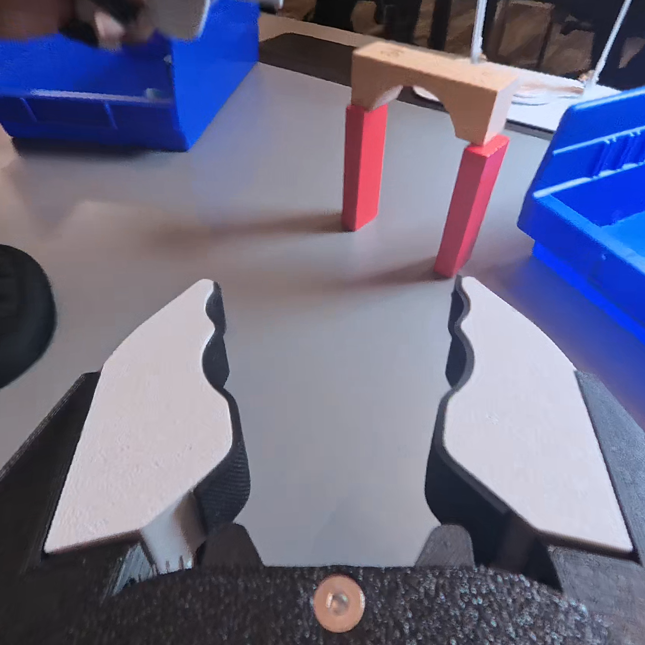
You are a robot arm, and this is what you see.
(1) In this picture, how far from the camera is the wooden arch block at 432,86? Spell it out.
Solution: Twenty-two centimetres.
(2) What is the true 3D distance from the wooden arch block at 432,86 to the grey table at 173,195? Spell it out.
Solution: Twenty-three centimetres.
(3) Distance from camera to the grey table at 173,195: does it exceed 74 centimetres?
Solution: No.
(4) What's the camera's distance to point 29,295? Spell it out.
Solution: Twenty-six centimetres.
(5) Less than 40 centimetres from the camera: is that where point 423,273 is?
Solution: Yes.
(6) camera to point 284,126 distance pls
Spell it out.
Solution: Forty-four centimetres.
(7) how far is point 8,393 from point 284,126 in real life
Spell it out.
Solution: Thirty-five centimetres.
